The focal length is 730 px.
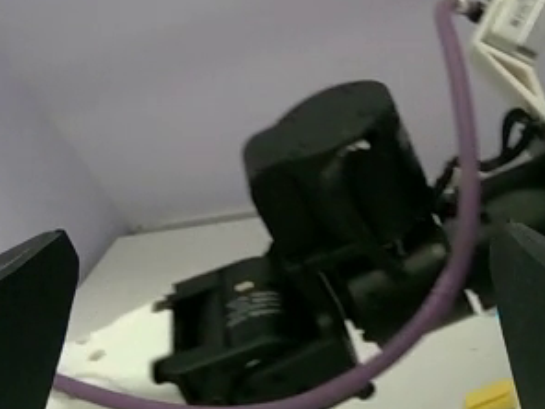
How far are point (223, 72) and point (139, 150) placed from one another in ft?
0.760

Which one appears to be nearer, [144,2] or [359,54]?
[359,54]

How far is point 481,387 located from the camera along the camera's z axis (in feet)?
1.938

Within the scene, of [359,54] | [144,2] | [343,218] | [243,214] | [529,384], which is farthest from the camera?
[243,214]

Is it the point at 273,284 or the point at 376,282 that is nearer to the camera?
the point at 376,282

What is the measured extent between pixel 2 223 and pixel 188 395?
80.3 centimetres

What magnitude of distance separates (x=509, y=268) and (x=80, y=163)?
42.38 inches

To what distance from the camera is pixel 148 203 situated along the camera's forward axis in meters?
1.178

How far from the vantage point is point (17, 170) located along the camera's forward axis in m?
1.062

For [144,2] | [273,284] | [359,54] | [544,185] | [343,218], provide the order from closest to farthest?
1. [343,218]
2. [544,185]
3. [273,284]
4. [359,54]
5. [144,2]

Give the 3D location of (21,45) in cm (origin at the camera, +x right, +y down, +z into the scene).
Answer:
(-36.2, -23.0, 104.9)

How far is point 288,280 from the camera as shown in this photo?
0.333 meters

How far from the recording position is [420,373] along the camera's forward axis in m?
0.655

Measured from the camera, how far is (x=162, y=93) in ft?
3.286

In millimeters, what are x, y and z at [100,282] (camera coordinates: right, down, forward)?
(-249, 112, 1079)

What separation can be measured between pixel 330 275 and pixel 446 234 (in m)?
0.051

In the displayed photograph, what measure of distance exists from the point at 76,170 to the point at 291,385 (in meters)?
0.902

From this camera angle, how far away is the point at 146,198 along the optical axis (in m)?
1.170

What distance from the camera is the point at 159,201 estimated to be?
45.85 inches

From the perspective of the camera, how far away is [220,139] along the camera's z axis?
1016 mm

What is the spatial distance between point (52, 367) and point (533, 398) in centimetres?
8.8

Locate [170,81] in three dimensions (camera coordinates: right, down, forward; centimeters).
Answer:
(-13.8, -16.6, 98.3)

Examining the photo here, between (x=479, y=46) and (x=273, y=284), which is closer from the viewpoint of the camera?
(x=479, y=46)
